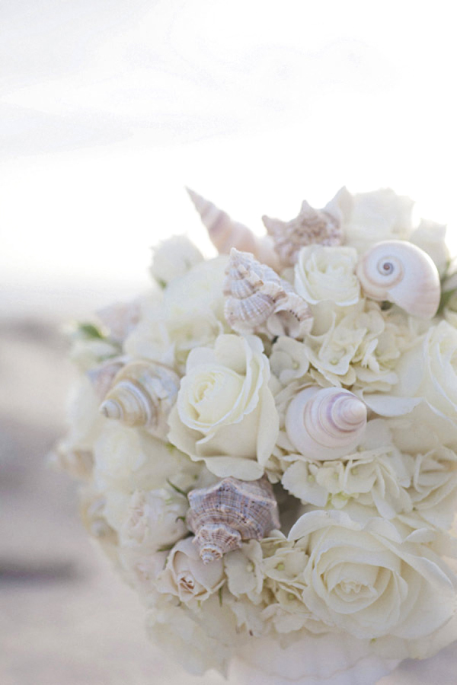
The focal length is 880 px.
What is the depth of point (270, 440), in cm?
31.0
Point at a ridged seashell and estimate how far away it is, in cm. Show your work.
Position in the image: (231, 515)
Endpoints: (193, 532), (273, 495)
Span in the image = √((273 - 193)² + (532 - 495)²) = 88 px
Real span ≈ 3.1 cm
Depth = focal length · real span / span in the image = 880 · 3.1 / 88 = 31.0 cm
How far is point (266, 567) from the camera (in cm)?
31.4
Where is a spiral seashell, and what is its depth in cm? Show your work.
Position in the image: (232, 232)
Endpoints: (186, 189), (279, 265)
Span in the image = √((279 - 186)² + (265 - 189)²) = 120 px
Real span ≈ 5.0 cm
Depth = focal length · real span / span in the image = 880 · 5.0 / 120 = 36.7 cm
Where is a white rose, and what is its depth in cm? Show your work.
Position in the image: (226, 408)
Endpoints: (226, 335), (226, 475)
Span in the image = 475 - 335 = 140 px
Real span ≈ 5.1 cm
Depth = focal length · real span / span in the image = 880 · 5.1 / 140 = 32.1 cm
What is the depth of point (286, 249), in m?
0.351
